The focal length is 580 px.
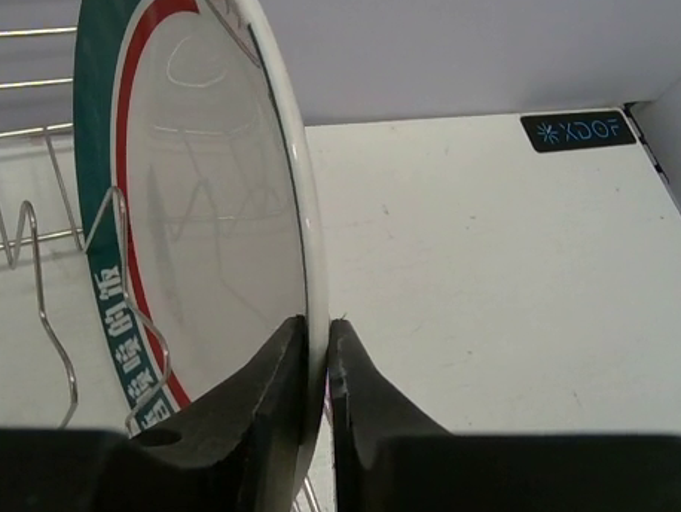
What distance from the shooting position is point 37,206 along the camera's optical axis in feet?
0.994

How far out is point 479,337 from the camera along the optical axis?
1.168 feet

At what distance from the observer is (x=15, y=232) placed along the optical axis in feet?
0.965

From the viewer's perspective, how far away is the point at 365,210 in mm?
370

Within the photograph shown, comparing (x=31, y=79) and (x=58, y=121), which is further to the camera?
(x=58, y=121)

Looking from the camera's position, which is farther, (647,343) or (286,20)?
(647,343)

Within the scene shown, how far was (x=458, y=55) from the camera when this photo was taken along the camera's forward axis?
1.234ft

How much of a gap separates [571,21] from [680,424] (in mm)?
272

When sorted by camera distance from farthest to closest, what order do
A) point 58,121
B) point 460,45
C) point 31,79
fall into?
1. point 460,45
2. point 58,121
3. point 31,79

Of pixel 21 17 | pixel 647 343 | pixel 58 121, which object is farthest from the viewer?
pixel 647 343

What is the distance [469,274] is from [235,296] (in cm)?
22.6

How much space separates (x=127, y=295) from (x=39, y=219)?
0.095 m

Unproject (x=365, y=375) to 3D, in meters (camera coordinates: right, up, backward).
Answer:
(0.004, -0.021, -0.102)

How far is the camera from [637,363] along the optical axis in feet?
1.262

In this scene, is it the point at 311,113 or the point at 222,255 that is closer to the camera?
the point at 222,255

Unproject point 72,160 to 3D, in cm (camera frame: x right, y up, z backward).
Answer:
(-14.7, 5.3, -31.9)

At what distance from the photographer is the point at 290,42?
32.2 centimetres

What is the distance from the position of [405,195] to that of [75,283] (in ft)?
0.678

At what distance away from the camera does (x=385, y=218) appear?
1.222 ft

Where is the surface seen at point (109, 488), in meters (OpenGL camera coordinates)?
(-0.017, -0.017, -0.043)

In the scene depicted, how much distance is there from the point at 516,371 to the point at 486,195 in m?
0.124

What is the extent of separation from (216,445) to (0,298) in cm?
25.3

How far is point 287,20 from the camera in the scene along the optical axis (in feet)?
1.010
